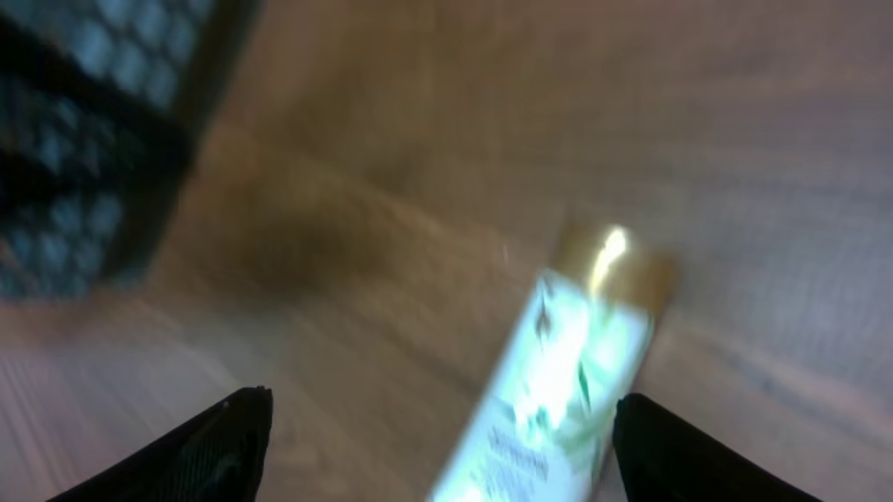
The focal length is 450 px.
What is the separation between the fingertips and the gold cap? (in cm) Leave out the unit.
14.6
